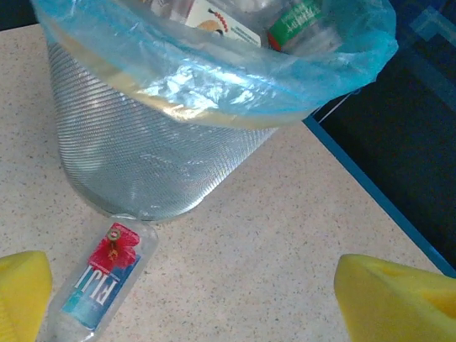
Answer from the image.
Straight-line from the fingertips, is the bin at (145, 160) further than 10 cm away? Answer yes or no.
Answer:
yes
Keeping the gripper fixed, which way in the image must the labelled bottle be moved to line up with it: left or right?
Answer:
right
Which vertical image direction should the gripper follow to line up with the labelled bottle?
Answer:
down
